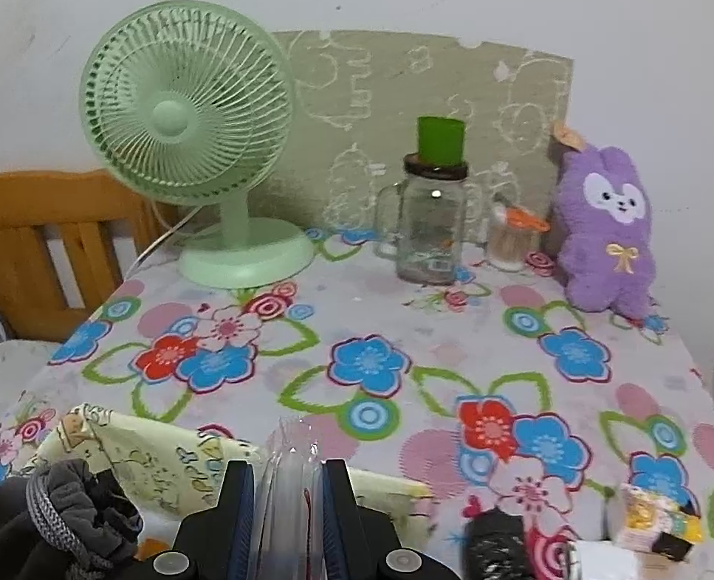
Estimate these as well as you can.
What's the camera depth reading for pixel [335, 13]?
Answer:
51.2 cm.
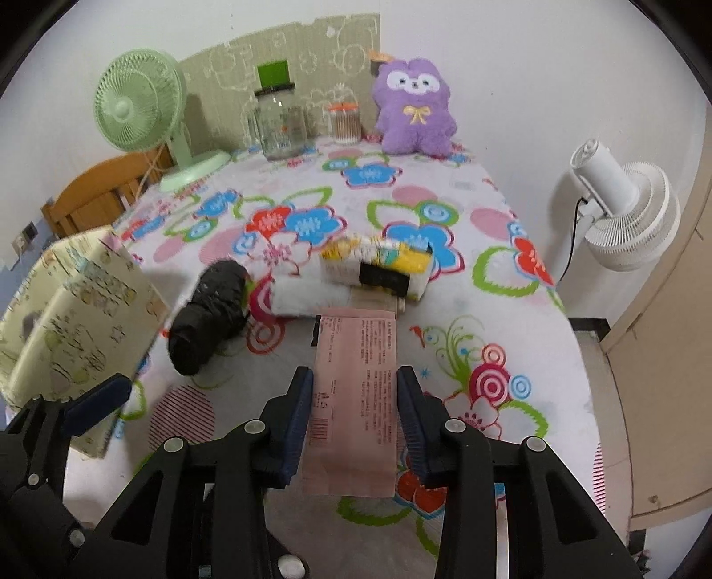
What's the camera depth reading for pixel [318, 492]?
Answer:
9.5 cm.
